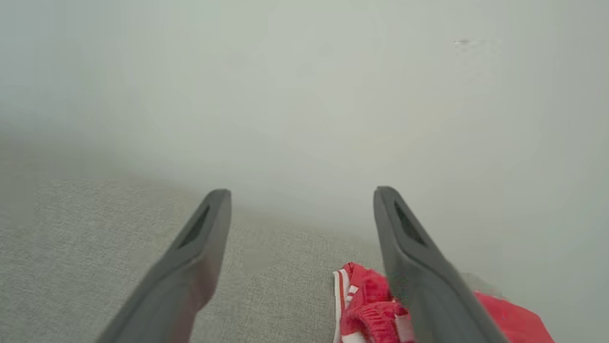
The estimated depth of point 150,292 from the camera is 73 millimetres.
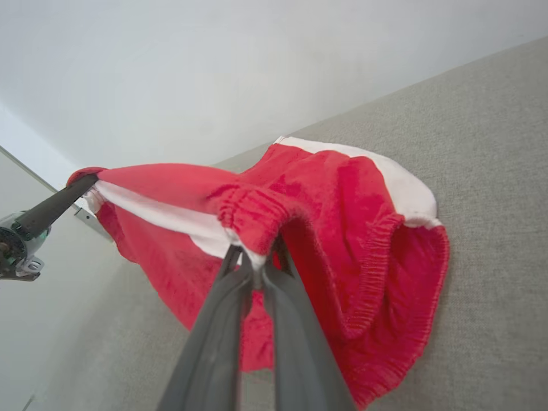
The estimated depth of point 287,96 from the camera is 618 millimetres.
